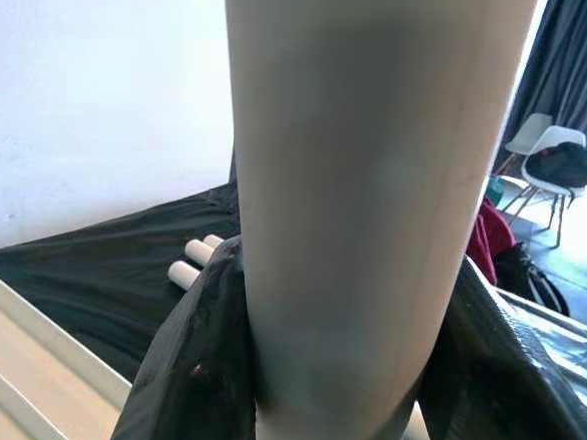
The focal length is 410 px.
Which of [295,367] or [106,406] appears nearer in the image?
[295,367]

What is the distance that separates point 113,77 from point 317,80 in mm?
661

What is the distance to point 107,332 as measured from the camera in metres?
0.396

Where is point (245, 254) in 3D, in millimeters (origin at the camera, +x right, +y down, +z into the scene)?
(-7, 5, 62)

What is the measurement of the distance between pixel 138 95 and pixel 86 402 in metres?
0.500

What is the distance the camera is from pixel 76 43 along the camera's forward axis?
0.551 m

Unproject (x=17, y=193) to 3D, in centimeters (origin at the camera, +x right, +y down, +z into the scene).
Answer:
(-37.1, -3.6, 54.2)

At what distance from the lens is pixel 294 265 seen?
0.180 ft

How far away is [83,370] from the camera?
35.2 cm

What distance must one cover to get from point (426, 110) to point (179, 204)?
0.716 metres

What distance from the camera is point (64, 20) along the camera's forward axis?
0.528 metres

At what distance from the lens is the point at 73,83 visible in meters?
0.563

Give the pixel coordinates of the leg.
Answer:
(370, 175)

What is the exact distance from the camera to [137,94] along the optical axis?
0.664 m

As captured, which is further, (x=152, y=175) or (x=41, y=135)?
(x=152, y=175)

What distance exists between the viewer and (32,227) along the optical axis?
0.580 m

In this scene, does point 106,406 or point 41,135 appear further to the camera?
point 41,135

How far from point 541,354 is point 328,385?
3.1cm
